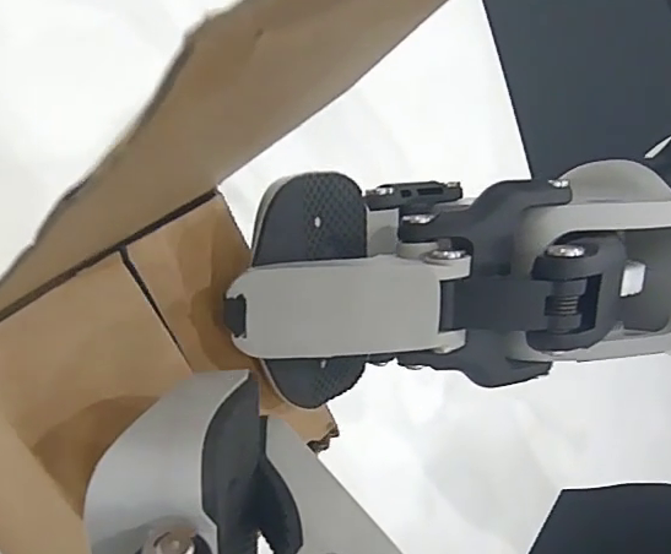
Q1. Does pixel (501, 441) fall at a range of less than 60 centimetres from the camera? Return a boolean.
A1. true

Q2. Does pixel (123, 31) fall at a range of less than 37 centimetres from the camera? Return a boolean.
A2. true

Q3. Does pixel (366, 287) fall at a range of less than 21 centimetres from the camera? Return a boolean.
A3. true

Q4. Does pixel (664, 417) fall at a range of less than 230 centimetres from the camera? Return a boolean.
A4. false

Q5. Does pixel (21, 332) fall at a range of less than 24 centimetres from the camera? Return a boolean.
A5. true

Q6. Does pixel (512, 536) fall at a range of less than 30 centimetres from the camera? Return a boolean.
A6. false

